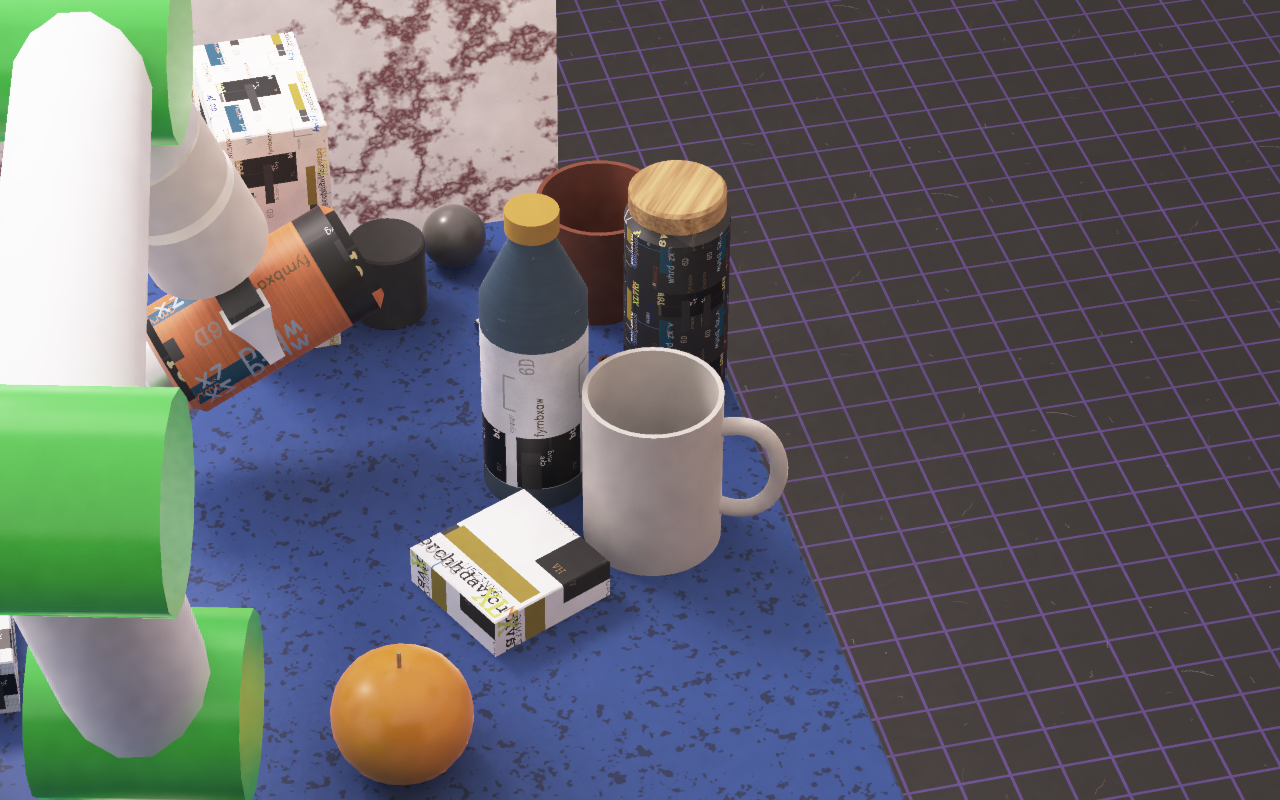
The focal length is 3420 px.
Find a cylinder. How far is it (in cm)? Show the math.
Position in the image: (395, 270)
Endpoints: (385, 218), (397, 328)
Size in pixels = sqrt((397 - 385)^2 + (328 - 218)^2) = 111 px
Real size: about 6.7 cm
Depth = focal length * real size / size in pixels = 3420 * 6.7 / 111 = 206.4 cm
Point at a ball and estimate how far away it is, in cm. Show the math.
Position in the image: (453, 235)
Endpoints: (453, 204), (453, 267)
Size in pixels = 267 - 204 = 63 px
Real size: about 3.8 cm
Depth = focal length * real size / size in pixels = 3420 * 3.8 / 63 = 206.3 cm
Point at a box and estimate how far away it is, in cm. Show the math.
Position in the image: (510, 572)
Endpoints: (442, 608), (577, 534)
Size in pixels = sqrt((577 - 442)^2 + (608 - 534)^2) = 154 px
Real size: about 8.5 cm
Depth = focal length * real size / size in pixels = 3420 * 8.5 / 154 = 188.8 cm
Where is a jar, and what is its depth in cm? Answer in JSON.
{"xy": [300, 299], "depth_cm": 188.1}
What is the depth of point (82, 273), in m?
1.430
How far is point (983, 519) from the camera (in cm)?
285.4
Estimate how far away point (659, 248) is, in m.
1.926
